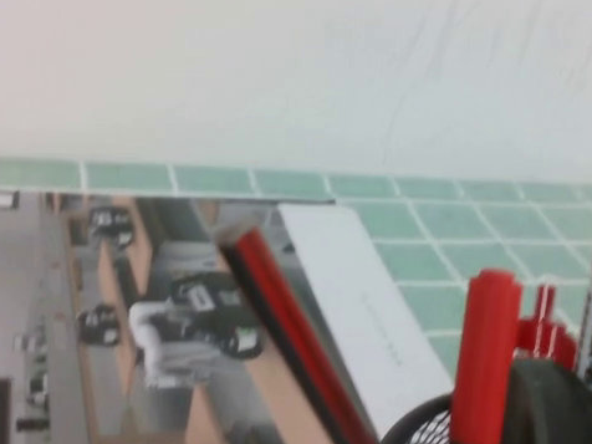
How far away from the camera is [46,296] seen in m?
0.374

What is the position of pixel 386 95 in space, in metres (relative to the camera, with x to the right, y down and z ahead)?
(0.059, -0.083, 0.497)

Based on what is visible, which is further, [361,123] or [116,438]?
[361,123]

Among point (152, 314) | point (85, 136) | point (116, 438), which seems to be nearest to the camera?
point (116, 438)

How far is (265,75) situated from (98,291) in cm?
16.8

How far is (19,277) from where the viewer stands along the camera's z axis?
382mm

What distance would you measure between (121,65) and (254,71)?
77mm

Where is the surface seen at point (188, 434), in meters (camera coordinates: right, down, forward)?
(-0.044, 0.088, 0.312)

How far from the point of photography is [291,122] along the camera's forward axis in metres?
0.490

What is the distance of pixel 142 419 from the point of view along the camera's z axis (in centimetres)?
31.4

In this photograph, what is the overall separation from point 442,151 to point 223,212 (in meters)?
0.169

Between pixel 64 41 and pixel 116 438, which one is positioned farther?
pixel 64 41

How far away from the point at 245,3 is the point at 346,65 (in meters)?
0.076

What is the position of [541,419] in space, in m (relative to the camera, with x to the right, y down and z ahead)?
(0.030, 0.024, 0.090)

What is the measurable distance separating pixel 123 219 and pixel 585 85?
332 millimetres

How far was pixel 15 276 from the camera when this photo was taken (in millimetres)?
382

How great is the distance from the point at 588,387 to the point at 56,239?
36.0 cm

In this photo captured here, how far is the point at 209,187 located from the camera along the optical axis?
1.600ft

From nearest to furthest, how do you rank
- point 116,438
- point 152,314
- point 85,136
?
point 116,438
point 152,314
point 85,136

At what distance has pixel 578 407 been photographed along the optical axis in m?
0.093

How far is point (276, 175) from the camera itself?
51.5 cm

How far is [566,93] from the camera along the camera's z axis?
0.537 meters
